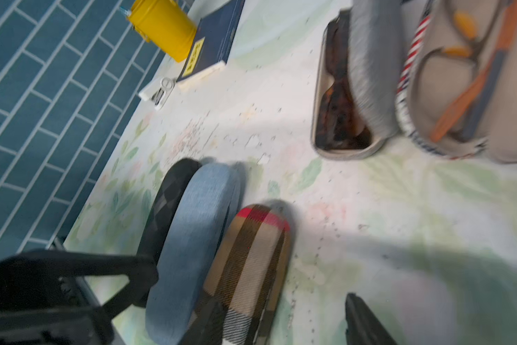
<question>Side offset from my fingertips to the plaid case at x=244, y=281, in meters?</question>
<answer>left by 0.029</answer>
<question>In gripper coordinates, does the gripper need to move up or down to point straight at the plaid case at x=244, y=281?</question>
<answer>down</answer>
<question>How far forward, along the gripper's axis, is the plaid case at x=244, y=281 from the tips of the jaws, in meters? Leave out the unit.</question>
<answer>0.056</answer>
